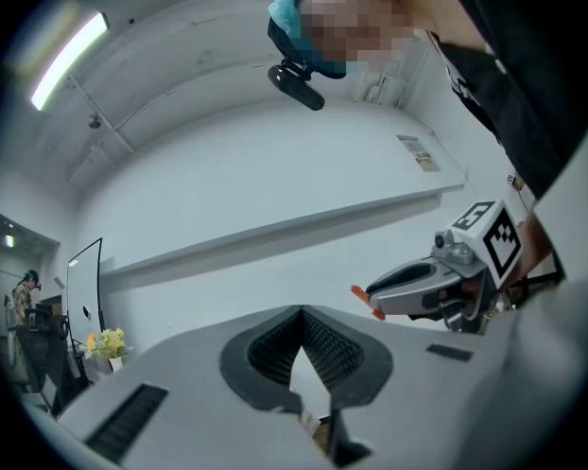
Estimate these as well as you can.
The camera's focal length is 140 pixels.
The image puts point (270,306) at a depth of 32 inches.
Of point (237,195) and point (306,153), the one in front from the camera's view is point (237,195).
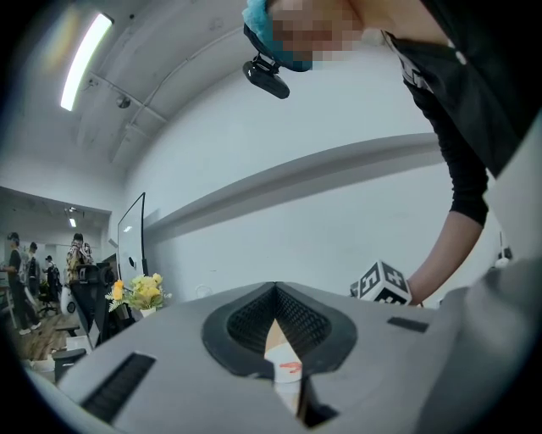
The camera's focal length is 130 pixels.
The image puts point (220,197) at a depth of 33 inches.
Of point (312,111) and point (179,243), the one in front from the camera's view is point (312,111).
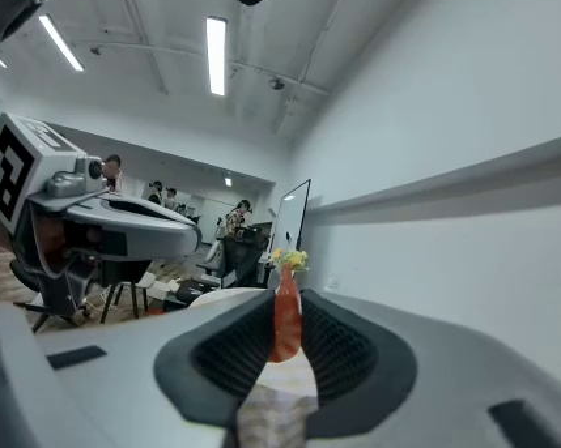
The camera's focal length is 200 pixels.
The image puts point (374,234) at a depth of 50 inches.
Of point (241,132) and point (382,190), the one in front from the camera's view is point (382,190).
